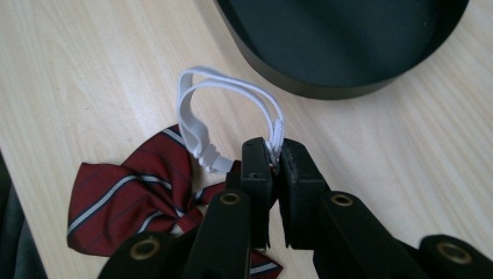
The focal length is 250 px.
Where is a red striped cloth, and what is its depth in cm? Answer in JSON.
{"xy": [134, 198], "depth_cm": 16.6}
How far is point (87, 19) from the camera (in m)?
0.20
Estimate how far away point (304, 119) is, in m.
0.18
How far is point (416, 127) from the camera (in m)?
0.18
